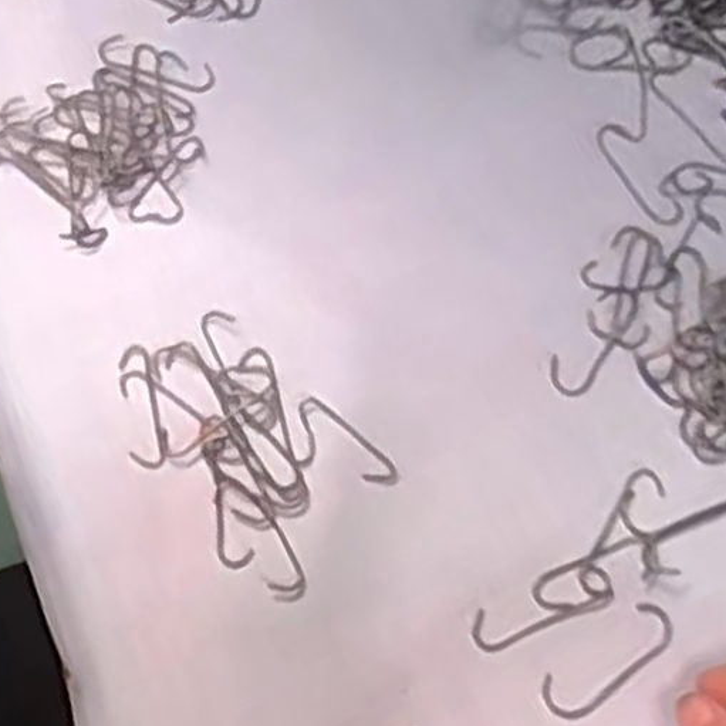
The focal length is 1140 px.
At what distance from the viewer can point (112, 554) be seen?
34.3cm

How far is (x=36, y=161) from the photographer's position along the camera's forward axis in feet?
1.246

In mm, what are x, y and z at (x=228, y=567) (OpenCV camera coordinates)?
(-41, 63, 348)

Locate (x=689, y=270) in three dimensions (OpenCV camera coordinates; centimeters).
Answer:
(11.1, -3.2, 39.9)

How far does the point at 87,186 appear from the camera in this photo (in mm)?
379

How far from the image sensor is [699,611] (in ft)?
1.197

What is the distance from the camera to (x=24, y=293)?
1.199ft

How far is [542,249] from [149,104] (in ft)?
0.479

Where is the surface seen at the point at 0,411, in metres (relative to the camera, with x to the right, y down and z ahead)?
(-0.113, 0.015, 0.347)

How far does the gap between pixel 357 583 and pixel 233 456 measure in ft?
0.180

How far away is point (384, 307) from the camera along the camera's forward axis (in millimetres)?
383

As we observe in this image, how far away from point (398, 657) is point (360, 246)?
0.441 feet

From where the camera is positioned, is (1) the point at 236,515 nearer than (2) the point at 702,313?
Yes

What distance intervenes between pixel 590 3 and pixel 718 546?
0.657ft

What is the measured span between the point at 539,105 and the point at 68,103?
0.551 feet

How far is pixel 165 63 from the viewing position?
0.401 meters

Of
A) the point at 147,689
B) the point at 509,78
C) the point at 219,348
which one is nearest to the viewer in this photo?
the point at 147,689

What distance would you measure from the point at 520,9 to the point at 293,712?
0.261 m

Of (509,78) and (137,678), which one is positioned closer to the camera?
(137,678)

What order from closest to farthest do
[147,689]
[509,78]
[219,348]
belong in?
[147,689] → [219,348] → [509,78]

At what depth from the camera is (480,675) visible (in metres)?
0.352

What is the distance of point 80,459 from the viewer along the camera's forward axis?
1.150 ft

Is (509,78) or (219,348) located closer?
(219,348)
